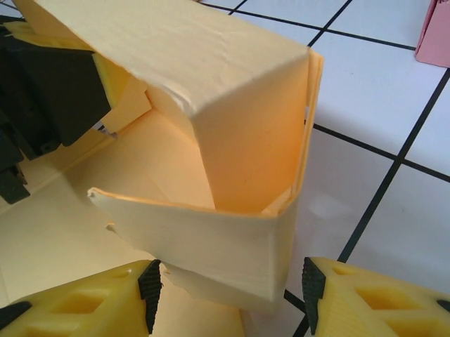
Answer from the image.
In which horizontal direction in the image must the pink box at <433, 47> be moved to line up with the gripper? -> left
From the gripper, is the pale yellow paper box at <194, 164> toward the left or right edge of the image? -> left
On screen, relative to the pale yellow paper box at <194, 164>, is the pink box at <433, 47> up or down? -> up
